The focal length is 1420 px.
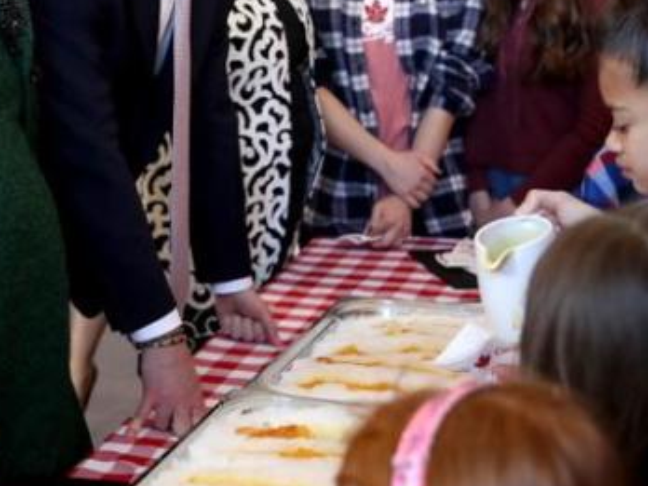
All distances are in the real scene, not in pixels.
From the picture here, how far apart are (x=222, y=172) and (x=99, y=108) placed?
45 cm

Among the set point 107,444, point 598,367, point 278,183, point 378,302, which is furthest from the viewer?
point 278,183

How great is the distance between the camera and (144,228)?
205cm

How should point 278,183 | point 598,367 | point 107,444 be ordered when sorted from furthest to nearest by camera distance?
point 278,183 → point 107,444 → point 598,367

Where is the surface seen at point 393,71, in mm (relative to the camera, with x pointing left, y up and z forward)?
(-147, 368, 3066)

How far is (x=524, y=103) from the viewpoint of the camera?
3.02 metres

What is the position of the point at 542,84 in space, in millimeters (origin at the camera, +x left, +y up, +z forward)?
(-450, 328, 2995)

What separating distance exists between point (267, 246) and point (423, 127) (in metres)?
0.49

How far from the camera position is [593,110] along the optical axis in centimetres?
288

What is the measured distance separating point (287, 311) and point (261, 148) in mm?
472

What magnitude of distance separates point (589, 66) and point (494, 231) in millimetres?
1195

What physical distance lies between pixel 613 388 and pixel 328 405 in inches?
26.9

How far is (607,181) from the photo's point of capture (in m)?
2.31

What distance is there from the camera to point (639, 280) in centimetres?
112

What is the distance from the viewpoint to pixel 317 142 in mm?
2854

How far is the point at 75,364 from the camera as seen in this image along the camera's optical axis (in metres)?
2.94

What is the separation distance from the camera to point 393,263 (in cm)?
265

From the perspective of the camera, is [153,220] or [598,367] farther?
[153,220]

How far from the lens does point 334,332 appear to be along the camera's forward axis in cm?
210

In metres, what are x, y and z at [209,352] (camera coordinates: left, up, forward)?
(0.18, -0.17, 2.16)

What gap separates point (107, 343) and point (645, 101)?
3011 mm

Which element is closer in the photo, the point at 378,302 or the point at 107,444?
the point at 107,444

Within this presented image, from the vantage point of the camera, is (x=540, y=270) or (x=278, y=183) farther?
(x=278, y=183)
